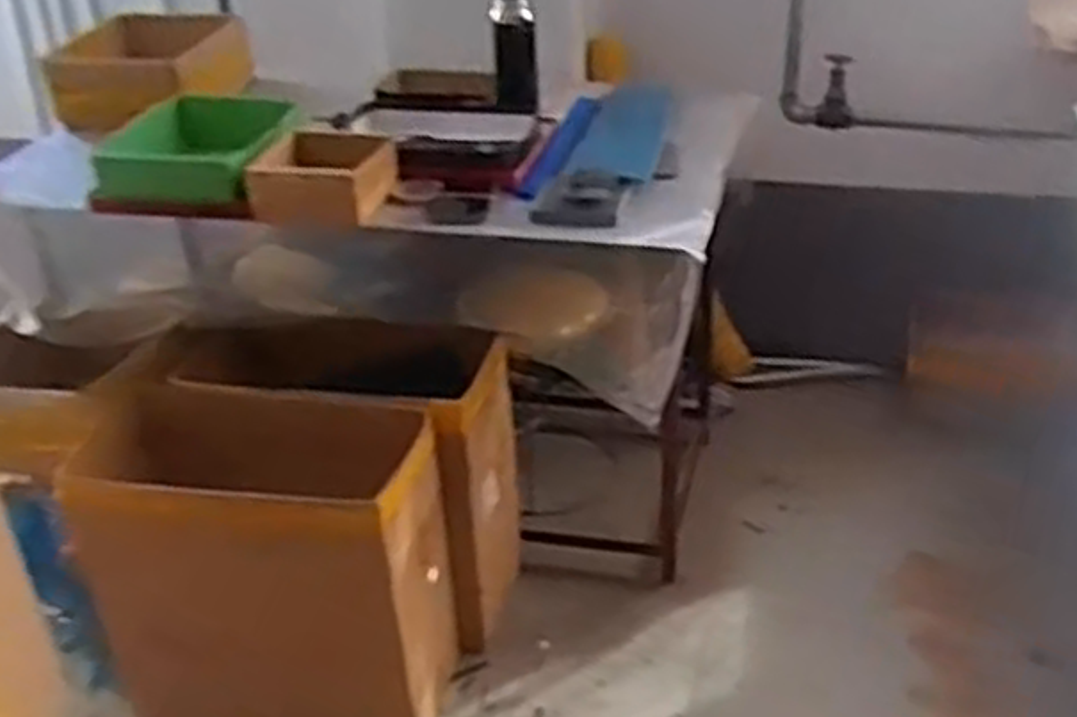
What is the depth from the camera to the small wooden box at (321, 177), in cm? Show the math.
Edges: (244, 175), (397, 181)
Physical size across the view ≈ 23.1 cm
Size in the image = √((397 − 244)² + (181 − 175)²) = 153 px
Focal length ≈ 1220 px
Depth = focal length × physical size ÷ size in the image = 1220 × 23.1 ÷ 153 = 184.2 cm
